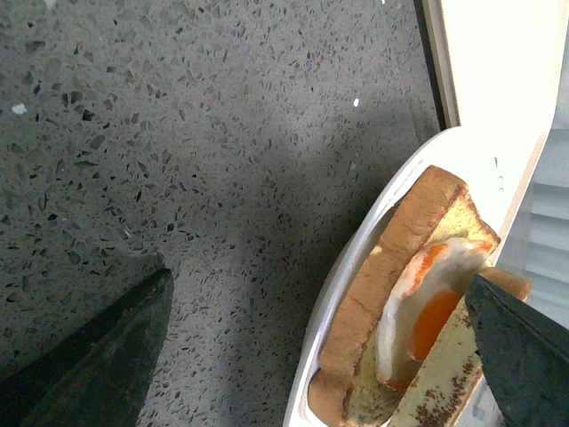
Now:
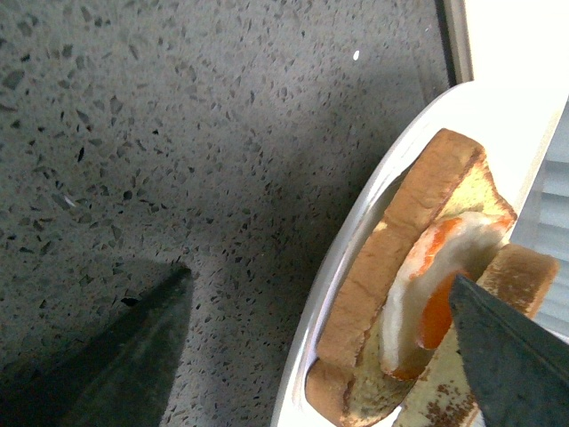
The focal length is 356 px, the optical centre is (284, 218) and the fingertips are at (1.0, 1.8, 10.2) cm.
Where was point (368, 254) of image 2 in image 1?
[365, 275]
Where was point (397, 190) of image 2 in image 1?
[391, 219]
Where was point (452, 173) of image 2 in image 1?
[439, 205]
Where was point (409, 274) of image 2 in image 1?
[401, 293]
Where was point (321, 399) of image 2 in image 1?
[322, 406]
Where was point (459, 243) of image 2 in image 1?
[446, 265]
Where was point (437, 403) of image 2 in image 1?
[425, 406]
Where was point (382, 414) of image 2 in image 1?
[377, 422]
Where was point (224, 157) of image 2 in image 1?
[246, 193]
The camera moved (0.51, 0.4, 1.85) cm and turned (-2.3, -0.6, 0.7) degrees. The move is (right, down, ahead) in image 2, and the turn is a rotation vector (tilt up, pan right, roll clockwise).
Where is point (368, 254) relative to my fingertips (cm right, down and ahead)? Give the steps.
In image 1: (365, 275)
Lens distortion: small
Corrected for the turn = (365, 275) rotated by (2.3, 0.6, -0.7) degrees = (369, 260)
Parallax in y = 260 - 254 = 6 px, too small to triangulate
Depth by eye ~ 14.2 cm
Right of the camera = (x - centre x) * depth / focal length = (368 - 284) * 14.2 / 356 = 3.4 cm
Down from the camera = (y - centre y) * depth / focal length = (254 - 218) * 14.2 / 356 = 1.4 cm
Offset = (right, down, depth) - fingertips = (3.4, 1.4, 14.2) - (1.0, 1.8, 10.2) = (2.4, -0.4, 4.0) cm
Would closing now pinch that exact spot? no
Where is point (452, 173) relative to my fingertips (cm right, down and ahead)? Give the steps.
In image 1: (439, 205)
Lens distortion: small
Corrected for the turn = (439, 205) rotated by (2.3, 0.6, -0.7) degrees = (444, 189)
Parallax in y = 189 - 173 = 16 px
Pixels from centre = 189 - 218 = -29 px
Depth = (focal length * move down - pixels from centre * move ahead) / parallax = (356 * 0.4 - (-29) * 1.85) / 16 = (142.4 - (-53.65)) / 16 = 196.05 / 16 = 12.3 cm
Right of the camera = (x - centre x) * depth / focal length = (452 - 284) * 12.3 / 356 = 5.8 cm
Down from the camera = (y - centre y) * depth / focal length = (173 - 218) * 12.3 / 356 = -1.6 cm
Offset = (right, down, depth) - fingertips = (5.8, -1.6, 12.3) - (1.0, 1.8, 10.2) = (4.8, -3.4, 2.1) cm
Would closing now pinch that exact spot? no
